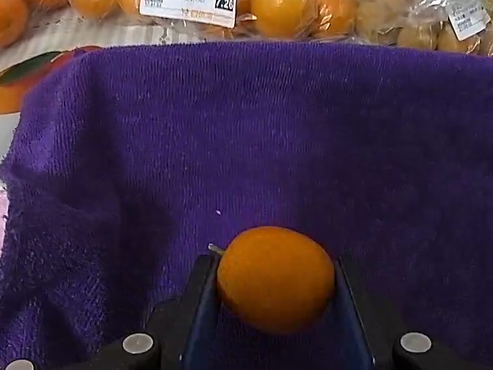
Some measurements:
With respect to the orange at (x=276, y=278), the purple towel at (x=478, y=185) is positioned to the right in the frame.
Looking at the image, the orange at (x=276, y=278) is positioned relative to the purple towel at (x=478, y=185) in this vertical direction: down.
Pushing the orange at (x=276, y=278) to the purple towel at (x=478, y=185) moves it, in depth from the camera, farther
